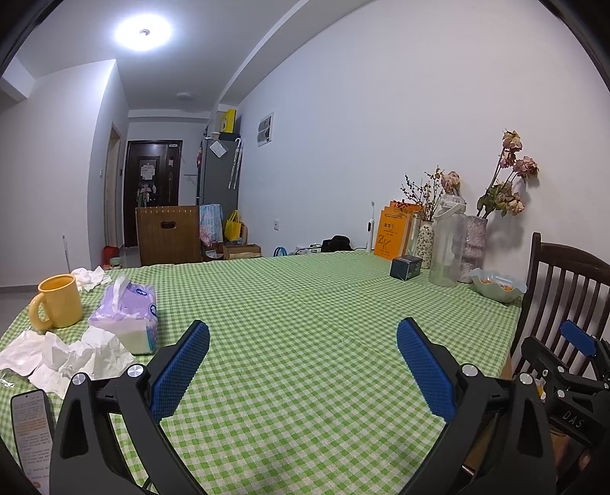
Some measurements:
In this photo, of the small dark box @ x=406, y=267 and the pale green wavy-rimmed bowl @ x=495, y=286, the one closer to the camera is the pale green wavy-rimmed bowl.
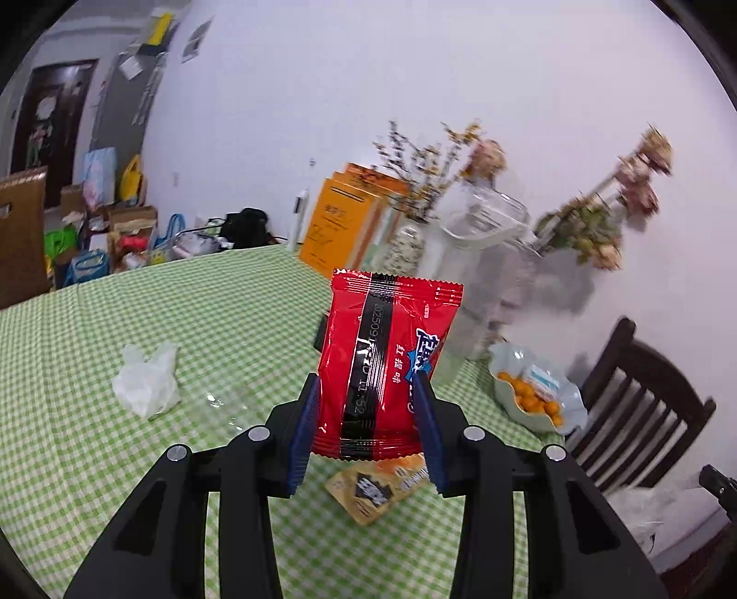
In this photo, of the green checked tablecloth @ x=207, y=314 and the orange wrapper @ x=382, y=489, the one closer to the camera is the orange wrapper.
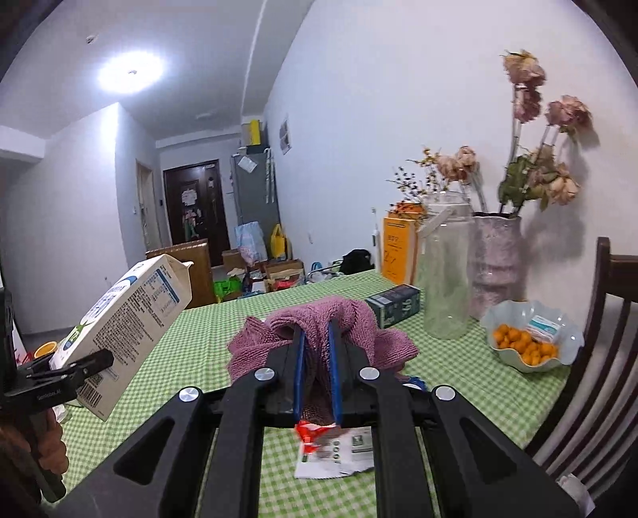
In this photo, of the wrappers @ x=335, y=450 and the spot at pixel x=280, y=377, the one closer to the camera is the spot at pixel x=280, y=377.
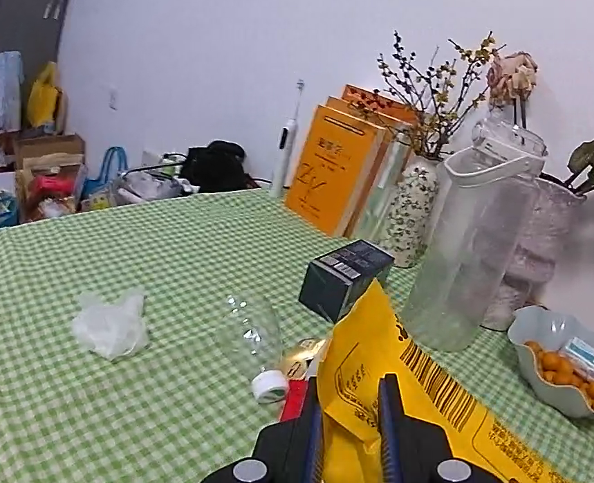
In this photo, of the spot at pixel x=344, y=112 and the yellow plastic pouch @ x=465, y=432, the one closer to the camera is the yellow plastic pouch @ x=465, y=432.
